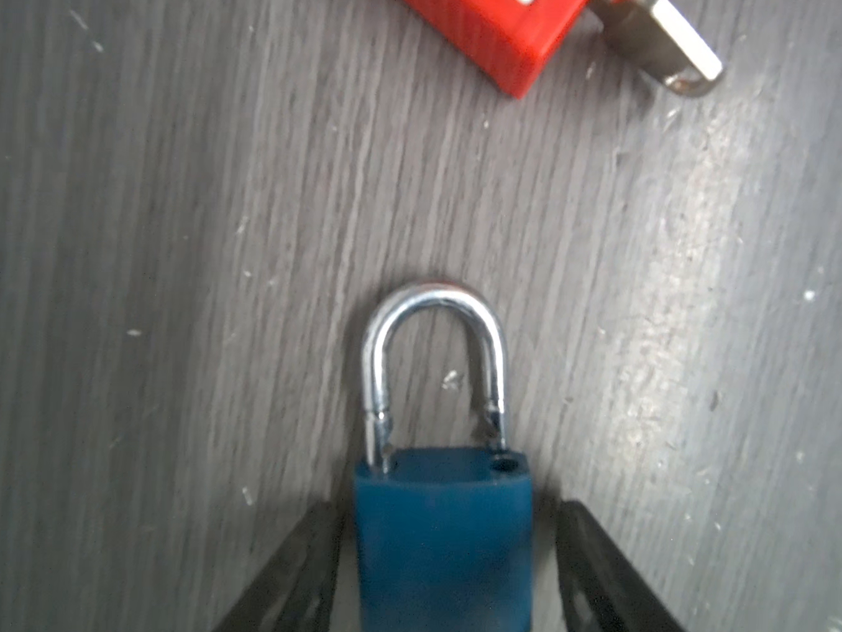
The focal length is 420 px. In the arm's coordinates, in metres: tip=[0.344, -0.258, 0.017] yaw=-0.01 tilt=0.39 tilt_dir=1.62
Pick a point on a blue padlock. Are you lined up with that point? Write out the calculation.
Blue padlock: pixel (443, 554)
Going straight down, the gripper lands at: (442, 531)
Offset right in the picture ≈ 0.001 m
Offset up in the picture ≈ 0.001 m
Picture right, in the arm's axes = (cos(yaw), sin(yaw)) = (cos(-0.01), sin(-0.01)) = (1.000, -0.010)
Picture up, in the arm's axes = (-sin(yaw), cos(yaw)) = (0.010, 1.000)
Move = offset right × picture right + offset up × picture up = 0.001 × (1.000, -0.010) + 0.001 × (0.010, 1.000) = (0.001, 0.001) m
Target = tip + move = (0.344, -0.258) + (0.001, 0.001) = (0.345, -0.257) m
Length of the move = √(0.001² + 0.001²) = 0.001 m
Lined up (within 0.02 m)? 0.001 < 0.02, so yes
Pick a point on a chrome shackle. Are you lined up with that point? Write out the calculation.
Chrome shackle: pixel (434, 348)
Going straight down, the gripper lands at: (442, 531)
Offset right in the picture ≈ -0.001 m
Offset up in the picture ≈ 0.039 m
Picture right, in the arm's axes = (cos(yaw), sin(yaw)) = (cos(-0.01), sin(-0.01)) = (1.000, -0.010)
Picture up, in the arm's axes = (-sin(yaw), cos(yaw)) = (0.010, 1.000)
Move = offset right × picture right + offset up × picture up = -0.001 × (1.000, -0.010) + 0.039 × (0.010, 1.000) = (-0.001, 0.039) m
Target = tip + move = (0.344, -0.258) + (-0.001, 0.039) = (0.343, -0.219) m
Length of the move = √((-0.001)² + 0.039²) = 0.039 m
Lined up (within 0.02 m)? 0.039 ≥ 0.02, so no
